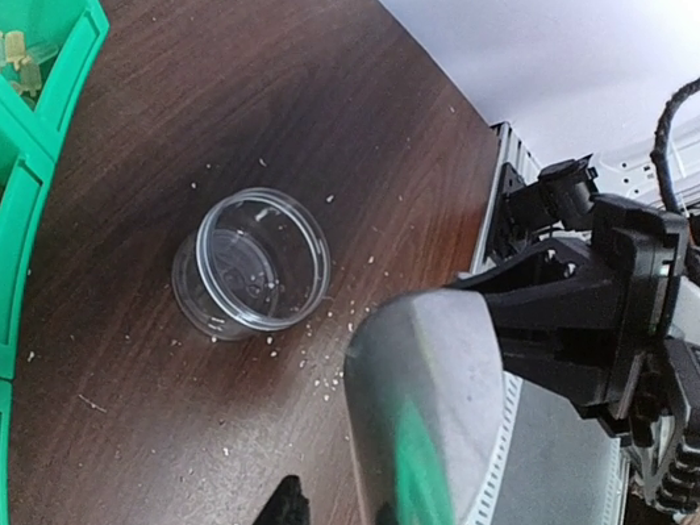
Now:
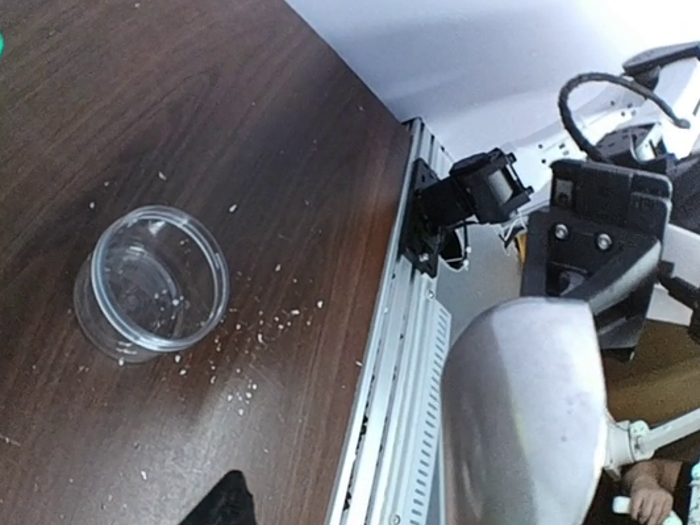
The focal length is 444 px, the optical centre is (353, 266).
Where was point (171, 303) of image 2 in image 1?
[267, 286]
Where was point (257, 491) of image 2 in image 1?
[334, 477]
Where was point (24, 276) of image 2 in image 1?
[123, 249]
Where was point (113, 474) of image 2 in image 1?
[196, 448]
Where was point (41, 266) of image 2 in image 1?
[141, 240]
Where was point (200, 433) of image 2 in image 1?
[285, 415]
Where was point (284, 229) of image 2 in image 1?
[378, 223]
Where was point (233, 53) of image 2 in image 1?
[330, 48]
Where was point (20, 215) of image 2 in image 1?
[122, 189]
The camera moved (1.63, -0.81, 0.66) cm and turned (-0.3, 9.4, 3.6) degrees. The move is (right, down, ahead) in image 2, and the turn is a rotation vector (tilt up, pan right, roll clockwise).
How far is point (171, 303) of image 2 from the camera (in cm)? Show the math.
Same point in image 1: (267, 286)
Lens distortion: too large to triangulate
Depth by eye: about 29.4 cm
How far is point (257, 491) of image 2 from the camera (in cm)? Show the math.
Same point in image 1: (334, 477)
Lens distortion: too large to triangulate
Depth by eye: about 28.8 cm
